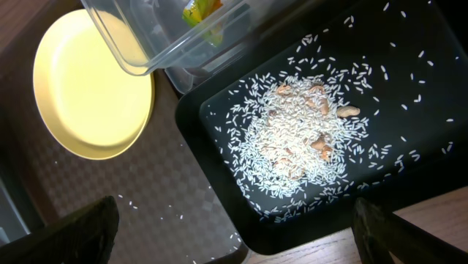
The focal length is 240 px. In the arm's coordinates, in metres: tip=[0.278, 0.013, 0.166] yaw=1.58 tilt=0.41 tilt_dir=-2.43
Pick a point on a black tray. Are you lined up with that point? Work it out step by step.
Black tray: pixel (433, 176)
Going straight down, the gripper lands at: (274, 144)
Gap right in the picture ≈ 0.145 m
Gap up in the picture ≈ -0.019 m
Picture right, in the arm's axes = (cos(yaw), sin(yaw)) = (cos(1.58), sin(1.58)) = (-0.009, 1.000)
Picture up, in the arm's axes = (-sin(yaw), cos(yaw)) = (-1.000, -0.009)
Move = gap right * picture right + gap up * picture up = 0.145 * (-0.009, 1.000) + (-0.019) * (-1.000, -0.009) = (0.018, 0.145) m
Goal = tip + move = (0.278, 0.013) + (0.018, 0.145) = (0.296, 0.158) m
Distance to move = sqrt(0.018^2 + 0.145^2) = 0.146 m
Lined up (within 0.02 m)? 0.146 >= 0.02, so no
